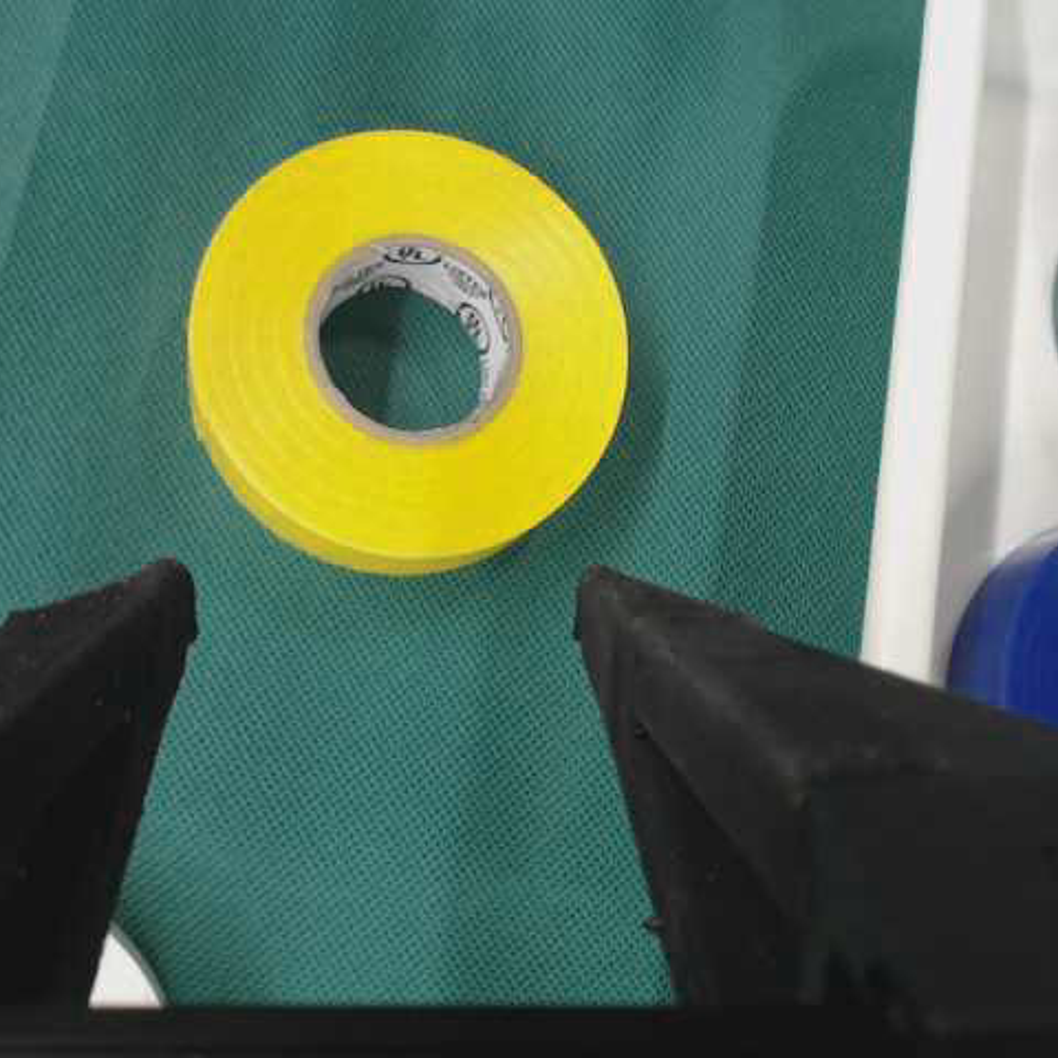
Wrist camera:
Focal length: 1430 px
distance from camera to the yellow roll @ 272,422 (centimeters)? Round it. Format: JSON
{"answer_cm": 23}
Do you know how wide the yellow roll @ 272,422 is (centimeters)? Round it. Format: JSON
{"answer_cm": 7}
